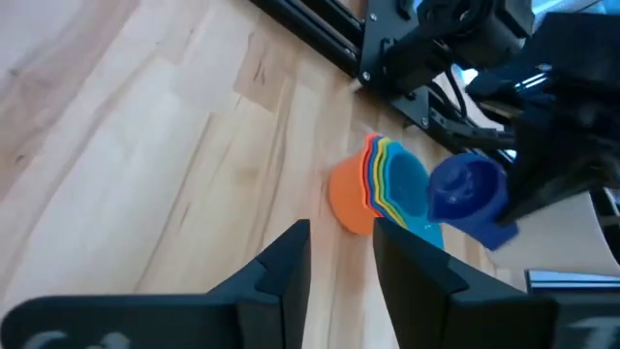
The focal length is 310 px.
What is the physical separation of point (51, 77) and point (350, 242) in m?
0.256

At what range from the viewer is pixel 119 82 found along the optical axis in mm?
209

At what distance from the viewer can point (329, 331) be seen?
258 mm

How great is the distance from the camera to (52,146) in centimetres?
17.6

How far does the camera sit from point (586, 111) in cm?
19.9

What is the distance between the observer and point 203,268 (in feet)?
0.687

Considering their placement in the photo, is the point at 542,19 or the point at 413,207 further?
the point at 413,207

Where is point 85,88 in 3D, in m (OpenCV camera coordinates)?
(-0.143, -0.056, 0.195)

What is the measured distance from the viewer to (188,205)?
8.46 inches

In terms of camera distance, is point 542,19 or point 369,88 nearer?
point 542,19

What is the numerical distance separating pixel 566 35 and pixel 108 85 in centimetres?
28.5

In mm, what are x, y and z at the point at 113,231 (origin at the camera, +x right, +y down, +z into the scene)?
(-117, 31, 182)

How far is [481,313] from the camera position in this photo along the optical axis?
4.9cm

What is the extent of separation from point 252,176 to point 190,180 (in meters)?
0.050

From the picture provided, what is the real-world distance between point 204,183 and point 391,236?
0.172m

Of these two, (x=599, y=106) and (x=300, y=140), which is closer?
(x=599, y=106)

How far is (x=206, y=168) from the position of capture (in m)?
0.231
